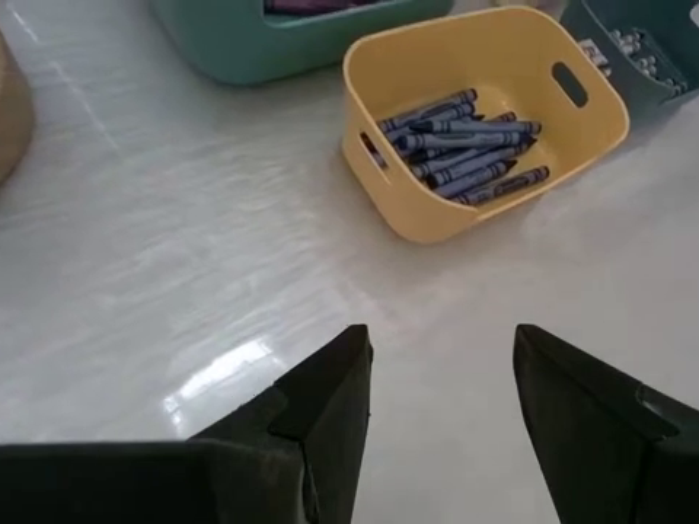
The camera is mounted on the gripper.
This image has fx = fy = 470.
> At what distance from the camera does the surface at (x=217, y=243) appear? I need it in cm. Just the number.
24.3
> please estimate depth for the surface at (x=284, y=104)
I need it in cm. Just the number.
28.7
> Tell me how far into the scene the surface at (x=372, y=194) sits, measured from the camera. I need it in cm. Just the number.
25.8
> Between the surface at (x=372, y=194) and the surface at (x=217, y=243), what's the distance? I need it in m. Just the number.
0.084
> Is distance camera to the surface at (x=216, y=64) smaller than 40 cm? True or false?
True.
